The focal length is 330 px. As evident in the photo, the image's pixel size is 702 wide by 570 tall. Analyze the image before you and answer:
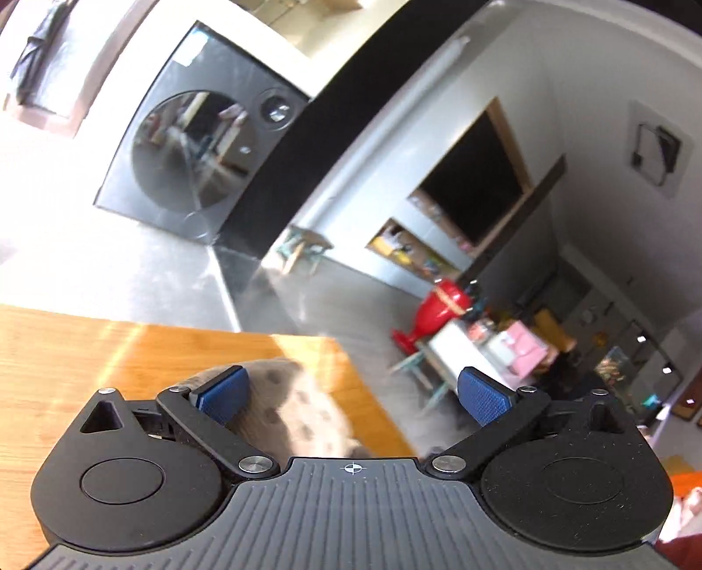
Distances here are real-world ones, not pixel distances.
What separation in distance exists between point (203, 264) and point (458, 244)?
274.1cm

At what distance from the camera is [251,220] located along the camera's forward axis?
1484 millimetres

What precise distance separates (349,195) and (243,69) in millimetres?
1288

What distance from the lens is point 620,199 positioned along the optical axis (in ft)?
9.08

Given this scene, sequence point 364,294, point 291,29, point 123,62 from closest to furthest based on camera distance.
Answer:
point 123,62 → point 291,29 → point 364,294

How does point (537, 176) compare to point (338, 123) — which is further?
point (537, 176)

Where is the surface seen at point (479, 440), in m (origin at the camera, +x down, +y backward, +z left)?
(0.036, -0.068, -0.030)

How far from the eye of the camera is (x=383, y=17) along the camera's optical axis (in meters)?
1.11

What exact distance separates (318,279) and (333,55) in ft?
4.36

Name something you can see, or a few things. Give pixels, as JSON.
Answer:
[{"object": "cloth", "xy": [303, 407]}]

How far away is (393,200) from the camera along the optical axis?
2454 millimetres

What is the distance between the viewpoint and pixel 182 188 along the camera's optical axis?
3.872 feet

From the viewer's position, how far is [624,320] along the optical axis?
440.0 centimetres

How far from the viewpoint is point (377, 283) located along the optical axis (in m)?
2.94

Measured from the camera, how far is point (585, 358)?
470.4 centimetres

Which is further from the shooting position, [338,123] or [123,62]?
[338,123]

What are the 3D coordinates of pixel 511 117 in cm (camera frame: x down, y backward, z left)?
(-152.8, -239.0, -142.4)

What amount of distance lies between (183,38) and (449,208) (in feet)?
8.49
